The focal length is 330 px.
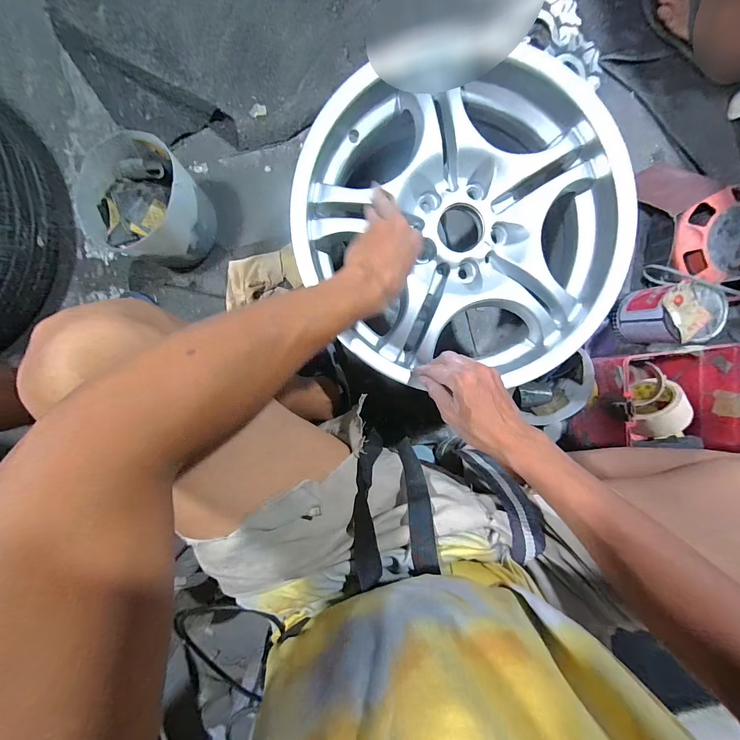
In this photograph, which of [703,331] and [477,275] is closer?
[477,275]

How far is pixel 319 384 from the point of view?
542 mm

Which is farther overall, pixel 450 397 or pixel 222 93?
pixel 222 93

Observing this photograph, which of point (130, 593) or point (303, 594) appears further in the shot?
point (303, 594)

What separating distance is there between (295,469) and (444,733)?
0.678ft

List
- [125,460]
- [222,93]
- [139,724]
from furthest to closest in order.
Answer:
[222,93] → [125,460] → [139,724]

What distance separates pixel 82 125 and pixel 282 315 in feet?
2.356

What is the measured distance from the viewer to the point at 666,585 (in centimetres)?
26.3

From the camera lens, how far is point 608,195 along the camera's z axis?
0.462 meters

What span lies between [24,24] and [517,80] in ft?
2.742

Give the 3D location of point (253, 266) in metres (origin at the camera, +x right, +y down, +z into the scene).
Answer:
(-0.223, -0.199, 0.633)

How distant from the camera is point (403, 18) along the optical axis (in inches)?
23.32

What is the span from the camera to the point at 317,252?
469 millimetres

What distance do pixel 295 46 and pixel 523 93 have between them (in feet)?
1.377

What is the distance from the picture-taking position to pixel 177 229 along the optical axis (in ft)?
1.701

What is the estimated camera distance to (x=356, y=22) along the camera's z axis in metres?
0.590

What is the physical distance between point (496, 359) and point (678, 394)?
0.332m

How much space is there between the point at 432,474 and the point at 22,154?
2.663 ft

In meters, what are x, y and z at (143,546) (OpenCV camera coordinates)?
(-0.093, 0.072, 0.135)

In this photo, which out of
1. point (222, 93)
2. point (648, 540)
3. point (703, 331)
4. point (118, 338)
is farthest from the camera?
point (222, 93)

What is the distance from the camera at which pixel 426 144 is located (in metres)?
0.438

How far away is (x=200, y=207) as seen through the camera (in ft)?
1.820

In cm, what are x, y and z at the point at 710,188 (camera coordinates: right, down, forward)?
(59.7, -31.8, 58.0)
